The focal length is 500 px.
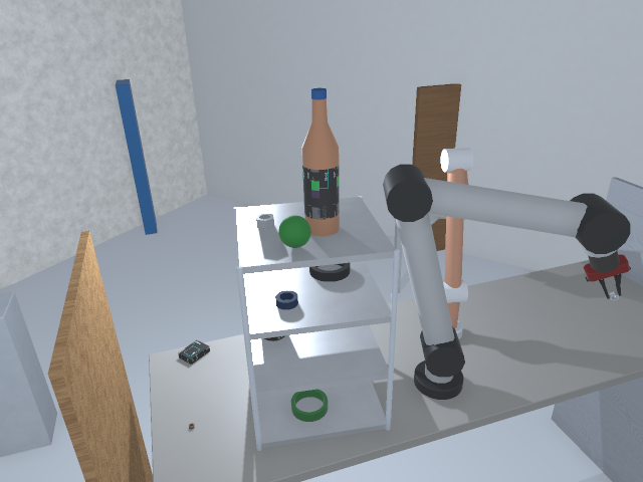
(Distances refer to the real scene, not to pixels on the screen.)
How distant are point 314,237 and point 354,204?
0.20 meters

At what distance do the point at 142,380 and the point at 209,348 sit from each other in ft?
4.55

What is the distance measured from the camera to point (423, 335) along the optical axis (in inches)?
52.15

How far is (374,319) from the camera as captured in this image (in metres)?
1.07

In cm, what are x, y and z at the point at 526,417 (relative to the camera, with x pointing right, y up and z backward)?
(98.1, -84.2, -237.3)

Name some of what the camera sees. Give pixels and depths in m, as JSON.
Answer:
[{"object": "ball", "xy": [294, 231], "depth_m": 0.985}, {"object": "bottle", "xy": [320, 171], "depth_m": 1.005}, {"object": "box", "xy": [194, 351], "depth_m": 1.473}]

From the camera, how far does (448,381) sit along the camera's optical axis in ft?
4.31

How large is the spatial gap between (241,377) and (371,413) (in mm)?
385

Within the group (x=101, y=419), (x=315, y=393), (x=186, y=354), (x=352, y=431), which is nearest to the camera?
(x=101, y=419)

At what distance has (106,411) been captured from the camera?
112.7 cm

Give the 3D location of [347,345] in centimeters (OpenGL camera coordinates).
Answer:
(6.4, -26.2, -124.0)

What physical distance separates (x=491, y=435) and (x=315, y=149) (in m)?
1.86

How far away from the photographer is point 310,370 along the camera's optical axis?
1164 millimetres

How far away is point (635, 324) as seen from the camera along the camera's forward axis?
1574 millimetres

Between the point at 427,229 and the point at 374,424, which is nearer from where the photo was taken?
the point at 427,229

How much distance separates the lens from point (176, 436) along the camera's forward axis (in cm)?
121.9

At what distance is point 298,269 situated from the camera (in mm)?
1266

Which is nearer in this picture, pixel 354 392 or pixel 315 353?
pixel 315 353
